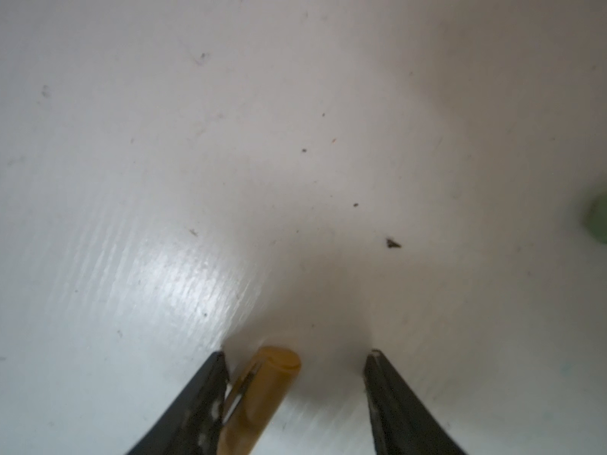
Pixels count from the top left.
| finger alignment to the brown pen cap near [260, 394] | 1.2 centimeters to the left, then 0.2 centimeters down |
